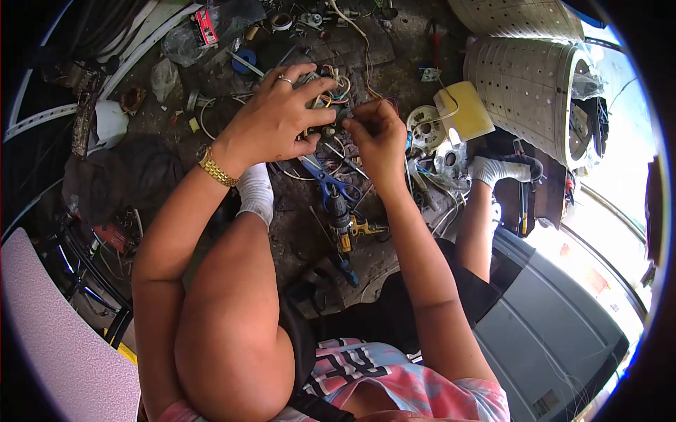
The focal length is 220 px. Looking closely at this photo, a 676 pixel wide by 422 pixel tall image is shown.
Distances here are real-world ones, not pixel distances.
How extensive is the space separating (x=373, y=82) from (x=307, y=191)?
1.033 ft

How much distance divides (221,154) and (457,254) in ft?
1.682

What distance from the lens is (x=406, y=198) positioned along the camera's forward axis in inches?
10.74

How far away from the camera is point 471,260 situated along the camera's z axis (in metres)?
0.405

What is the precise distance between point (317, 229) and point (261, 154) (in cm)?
37.0

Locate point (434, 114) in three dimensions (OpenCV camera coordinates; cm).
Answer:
(27.2, -25.4, 48.1)

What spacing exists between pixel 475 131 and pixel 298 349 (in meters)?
0.528

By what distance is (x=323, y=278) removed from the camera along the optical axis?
64.0 centimetres

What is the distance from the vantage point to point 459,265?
419mm

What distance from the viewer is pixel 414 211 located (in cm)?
27.6

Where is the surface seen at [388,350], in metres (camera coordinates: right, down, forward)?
(0.082, 0.197, 0.255)

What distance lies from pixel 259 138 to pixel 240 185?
0.873 feet

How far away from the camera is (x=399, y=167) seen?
263 millimetres

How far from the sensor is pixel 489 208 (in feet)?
1.543

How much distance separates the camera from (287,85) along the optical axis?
0.215 meters

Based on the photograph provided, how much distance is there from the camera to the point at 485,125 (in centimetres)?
37.5

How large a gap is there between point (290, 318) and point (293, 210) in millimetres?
338

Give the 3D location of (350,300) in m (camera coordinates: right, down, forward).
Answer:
(0.076, 0.328, 0.750)
